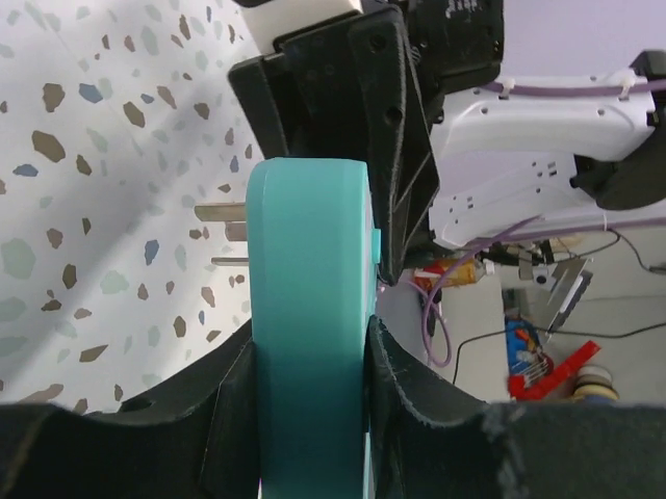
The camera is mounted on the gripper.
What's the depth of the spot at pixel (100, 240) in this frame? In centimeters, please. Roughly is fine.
In camera coordinates, the spot at pixel (100, 240) has a depth of 25 centimeters.

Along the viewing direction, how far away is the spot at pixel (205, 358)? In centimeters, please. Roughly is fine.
Seen from the camera, the spot at pixel (205, 358) lies at a depth of 10 centimeters.

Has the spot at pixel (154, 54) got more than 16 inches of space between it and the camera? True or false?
false

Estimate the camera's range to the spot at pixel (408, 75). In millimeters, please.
The depth of the spot at pixel (408, 75) is 195 millimeters.

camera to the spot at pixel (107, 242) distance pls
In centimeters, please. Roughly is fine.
The range from the camera to the spot at pixel (107, 242) is 25 centimeters.

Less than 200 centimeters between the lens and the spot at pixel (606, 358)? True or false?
false

